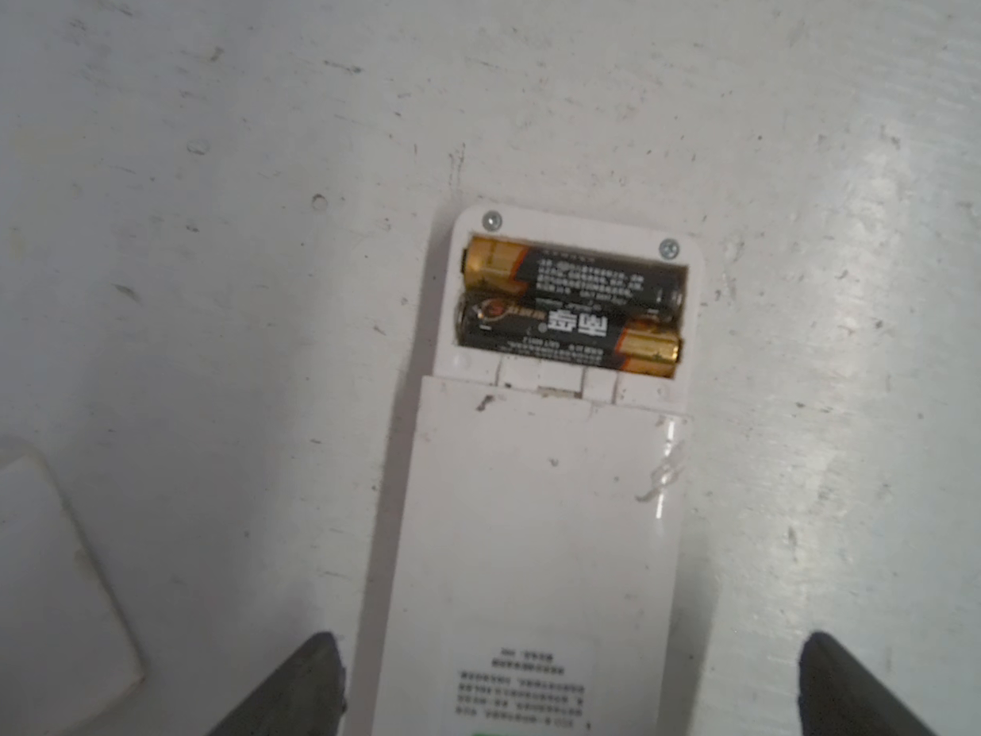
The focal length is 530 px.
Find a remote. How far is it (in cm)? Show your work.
Location: (534, 535)
Opposite edges: (406, 491), (681, 532)
Size in pixels = √((681 − 406)² + (532 − 491)²) = 278 px
Physical size ≈ 5.5 cm
Depth = focal length × physical size / size in pixels = 530 × 5.5 / 278 = 10.5 cm
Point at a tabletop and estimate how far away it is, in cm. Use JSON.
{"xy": [72, 81], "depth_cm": 12.1}
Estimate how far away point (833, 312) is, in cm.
12.0
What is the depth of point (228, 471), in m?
0.120
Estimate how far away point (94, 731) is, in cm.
11.9
